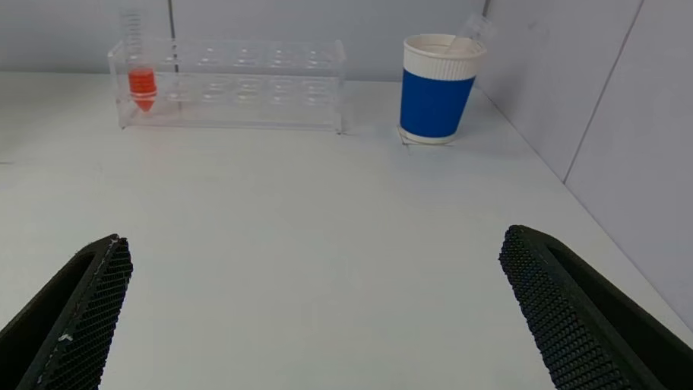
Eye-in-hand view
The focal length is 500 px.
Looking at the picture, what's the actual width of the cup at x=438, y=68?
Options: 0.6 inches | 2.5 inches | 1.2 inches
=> 2.5 inches
